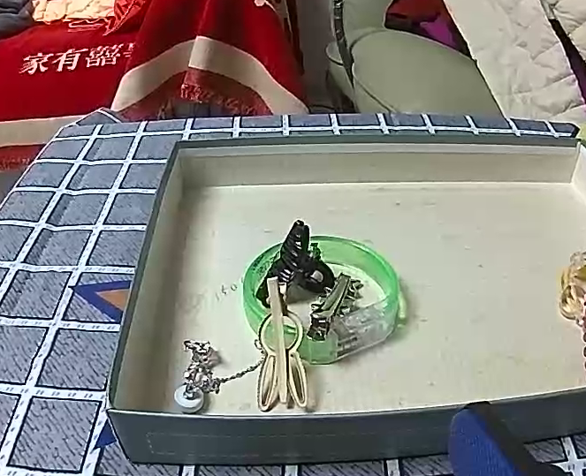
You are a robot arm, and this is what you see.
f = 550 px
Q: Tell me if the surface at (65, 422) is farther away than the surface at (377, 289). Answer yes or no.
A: no
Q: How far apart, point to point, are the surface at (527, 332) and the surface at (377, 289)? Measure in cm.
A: approximately 7.9 centimeters
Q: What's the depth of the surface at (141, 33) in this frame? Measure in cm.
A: approximately 83.4 centimeters
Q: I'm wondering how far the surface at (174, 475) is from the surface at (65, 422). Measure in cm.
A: approximately 5.4 centimeters
